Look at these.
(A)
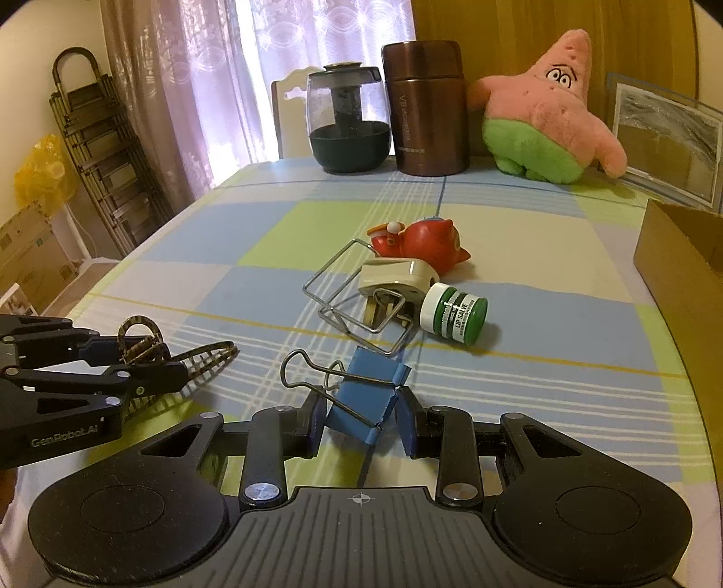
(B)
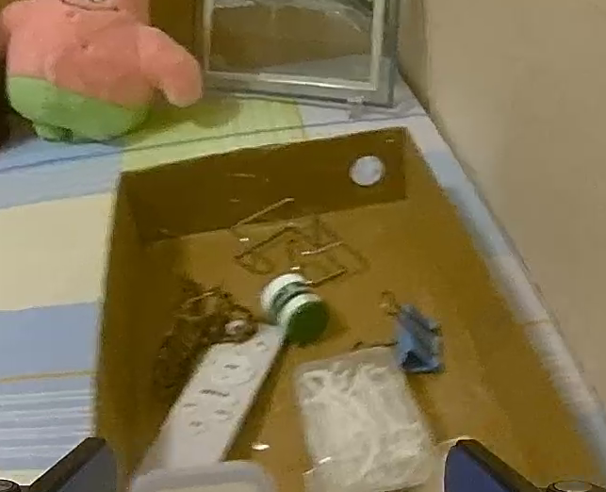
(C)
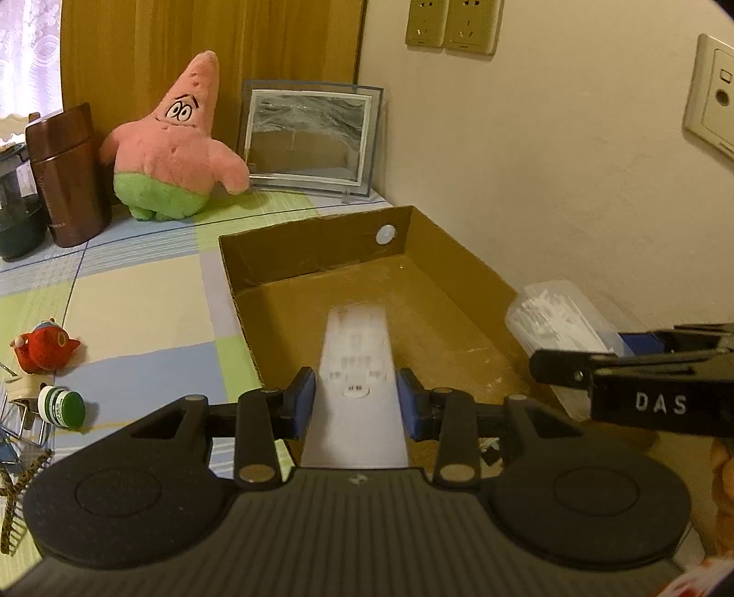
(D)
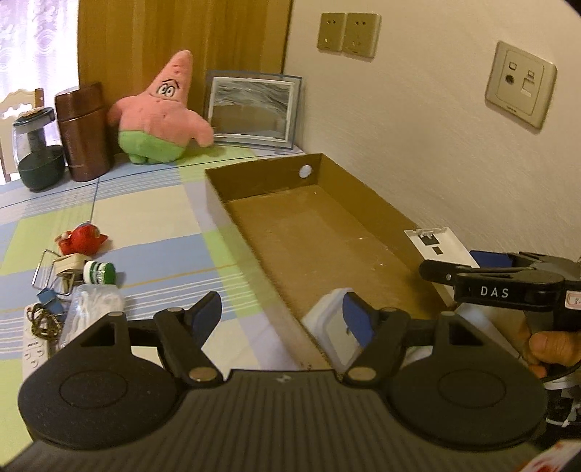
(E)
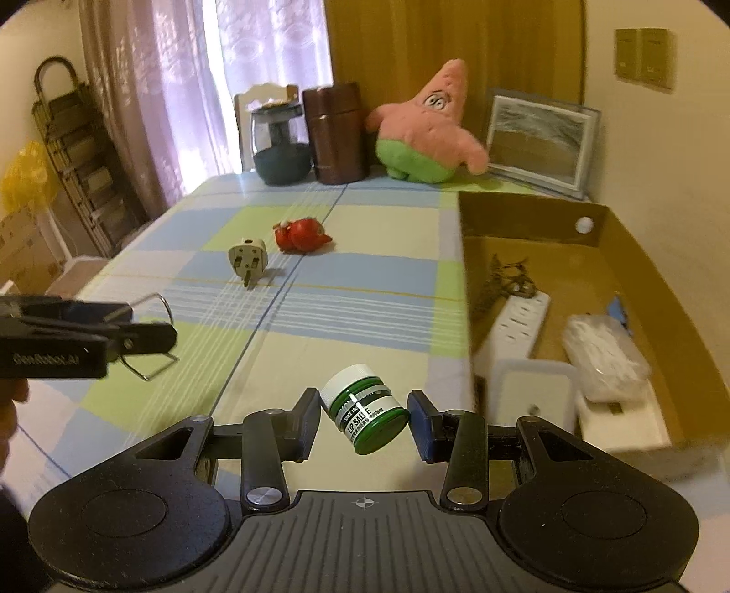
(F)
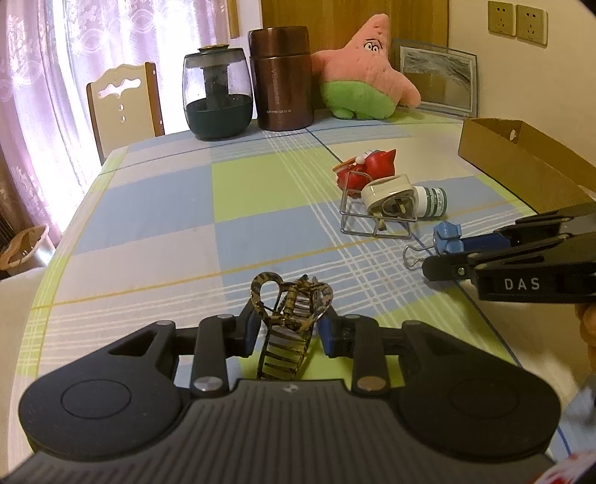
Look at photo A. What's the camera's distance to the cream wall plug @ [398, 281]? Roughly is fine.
Approx. 0.20 m.
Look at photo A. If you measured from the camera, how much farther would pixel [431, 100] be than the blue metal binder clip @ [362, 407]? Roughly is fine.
Approx. 0.24 m.
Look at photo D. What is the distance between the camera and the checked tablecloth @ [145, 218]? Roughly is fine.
Approx. 0.38 m.
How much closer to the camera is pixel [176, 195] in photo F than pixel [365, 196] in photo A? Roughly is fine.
0.08 m.
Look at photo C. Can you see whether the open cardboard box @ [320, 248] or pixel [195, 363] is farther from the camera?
The open cardboard box @ [320, 248].
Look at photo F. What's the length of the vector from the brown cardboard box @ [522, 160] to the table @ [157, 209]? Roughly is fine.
Approx. 0.46 m.
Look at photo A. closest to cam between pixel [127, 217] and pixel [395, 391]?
Pixel [395, 391].
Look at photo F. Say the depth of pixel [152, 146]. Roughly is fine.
Approx. 0.47 m.
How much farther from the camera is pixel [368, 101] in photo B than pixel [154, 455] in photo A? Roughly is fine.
0.60 m.
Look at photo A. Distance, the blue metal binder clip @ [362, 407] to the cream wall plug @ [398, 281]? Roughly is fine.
Approx. 0.09 m.
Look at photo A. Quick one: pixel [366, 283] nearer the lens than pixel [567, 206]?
Yes.
